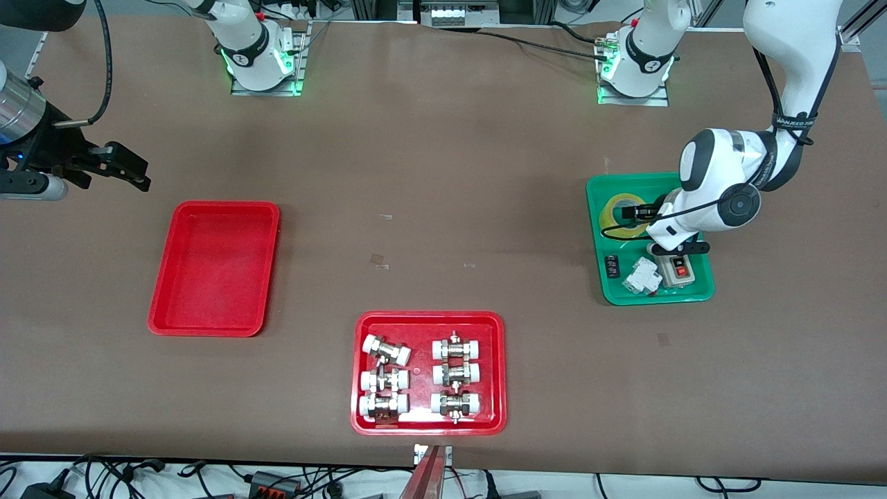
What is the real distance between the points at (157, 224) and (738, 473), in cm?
145.9
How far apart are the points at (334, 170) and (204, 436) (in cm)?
68.9
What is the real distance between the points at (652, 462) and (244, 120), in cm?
131.1
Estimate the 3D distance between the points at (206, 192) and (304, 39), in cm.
53.9
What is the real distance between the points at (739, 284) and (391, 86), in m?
1.027
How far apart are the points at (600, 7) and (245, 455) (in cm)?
241.9
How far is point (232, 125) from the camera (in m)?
1.238
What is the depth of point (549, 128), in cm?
123.4
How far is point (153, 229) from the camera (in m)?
1.138
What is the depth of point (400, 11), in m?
2.258
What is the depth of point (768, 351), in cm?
104.0
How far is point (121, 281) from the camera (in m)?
1.098
